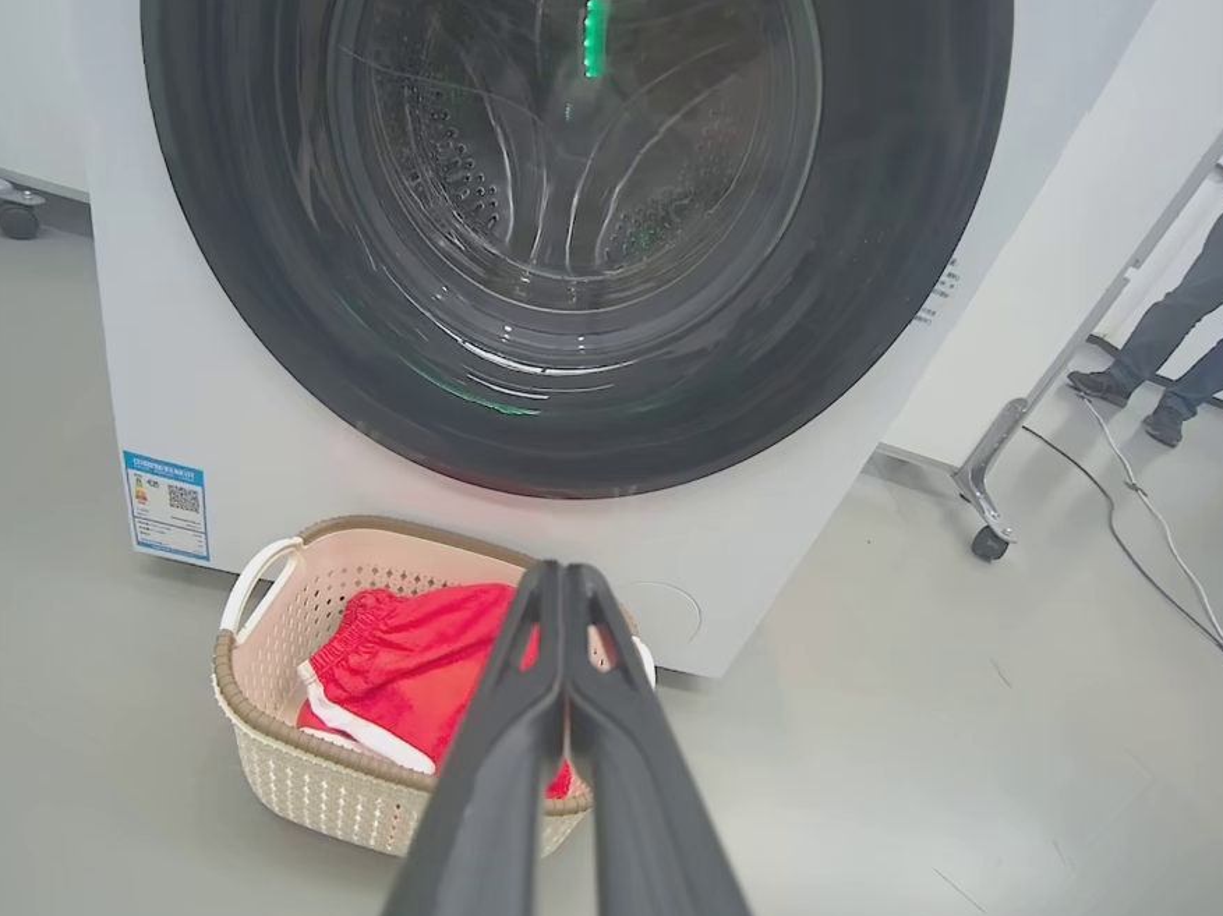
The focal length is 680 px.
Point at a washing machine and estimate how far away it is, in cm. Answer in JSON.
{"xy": [530, 220], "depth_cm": 44.1}
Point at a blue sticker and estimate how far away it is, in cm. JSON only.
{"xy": [165, 485], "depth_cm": 54.0}
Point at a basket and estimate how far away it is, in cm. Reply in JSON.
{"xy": [332, 788], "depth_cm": 40.5}
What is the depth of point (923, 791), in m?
0.64
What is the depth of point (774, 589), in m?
0.57
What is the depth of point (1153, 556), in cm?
119.1
